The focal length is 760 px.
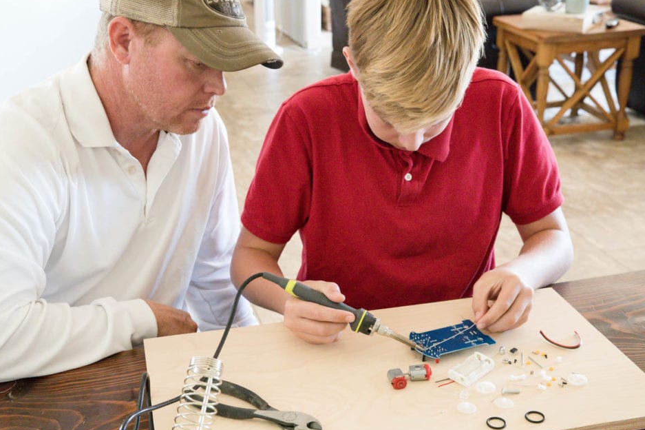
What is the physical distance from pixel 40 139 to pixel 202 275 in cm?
55

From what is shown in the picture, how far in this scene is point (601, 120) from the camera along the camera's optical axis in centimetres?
465

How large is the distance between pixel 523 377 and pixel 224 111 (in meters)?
4.20

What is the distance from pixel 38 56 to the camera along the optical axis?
2.58 m

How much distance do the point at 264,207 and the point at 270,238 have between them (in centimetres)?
6

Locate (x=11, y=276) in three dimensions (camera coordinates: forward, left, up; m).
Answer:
(1.19, 0.49, -0.10)

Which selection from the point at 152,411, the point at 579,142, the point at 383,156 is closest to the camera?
the point at 152,411

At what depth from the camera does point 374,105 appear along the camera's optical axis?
1.24 meters

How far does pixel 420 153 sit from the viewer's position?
1.46 m

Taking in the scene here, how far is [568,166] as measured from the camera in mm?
4089

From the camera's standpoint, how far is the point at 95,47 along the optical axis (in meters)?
1.45

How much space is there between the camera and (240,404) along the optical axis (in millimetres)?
1046

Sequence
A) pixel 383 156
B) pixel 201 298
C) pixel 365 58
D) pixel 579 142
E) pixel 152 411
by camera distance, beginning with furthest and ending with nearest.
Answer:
pixel 579 142 > pixel 201 298 > pixel 383 156 > pixel 365 58 > pixel 152 411

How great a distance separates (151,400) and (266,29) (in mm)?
5618

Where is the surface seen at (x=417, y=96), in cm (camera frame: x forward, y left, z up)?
(117, -15, 18)

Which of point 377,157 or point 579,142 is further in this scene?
point 579,142

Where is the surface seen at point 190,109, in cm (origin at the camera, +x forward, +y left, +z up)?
(142, 25, 20)

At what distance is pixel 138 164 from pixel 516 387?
81cm

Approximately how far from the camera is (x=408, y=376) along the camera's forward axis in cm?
110

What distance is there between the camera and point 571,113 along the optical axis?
15.8 ft

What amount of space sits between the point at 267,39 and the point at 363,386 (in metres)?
5.58

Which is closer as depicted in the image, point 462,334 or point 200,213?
point 462,334

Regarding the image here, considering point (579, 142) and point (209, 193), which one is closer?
point (209, 193)
